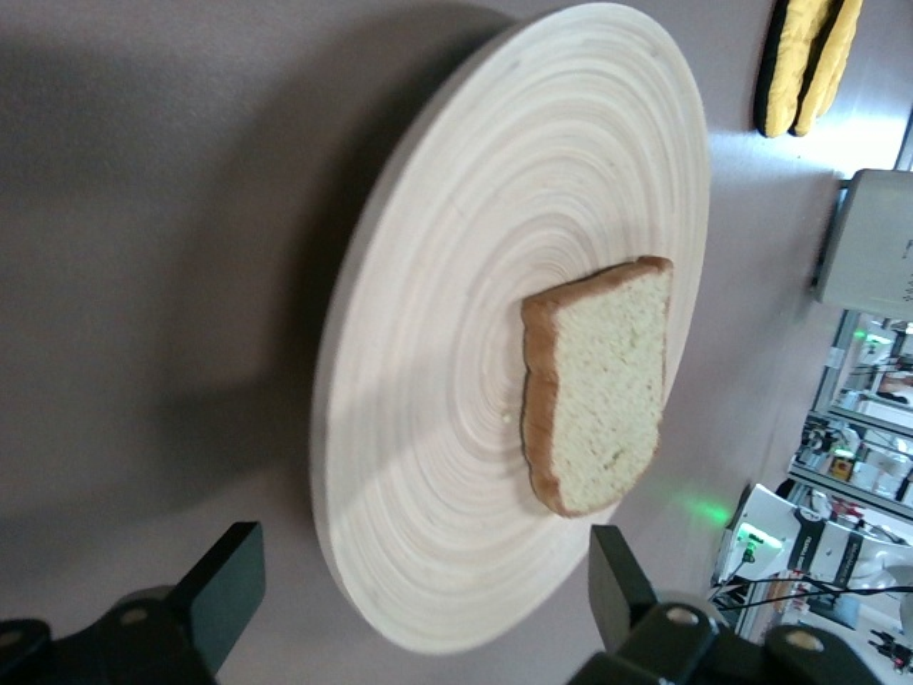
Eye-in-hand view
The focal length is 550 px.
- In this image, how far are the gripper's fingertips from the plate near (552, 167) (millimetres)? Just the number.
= 177
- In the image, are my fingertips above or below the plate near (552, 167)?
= below
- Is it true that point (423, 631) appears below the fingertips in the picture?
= yes
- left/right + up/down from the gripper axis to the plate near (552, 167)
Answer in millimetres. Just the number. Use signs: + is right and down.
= [52, -136]
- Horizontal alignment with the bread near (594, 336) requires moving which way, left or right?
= right
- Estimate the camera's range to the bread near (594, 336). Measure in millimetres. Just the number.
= 301
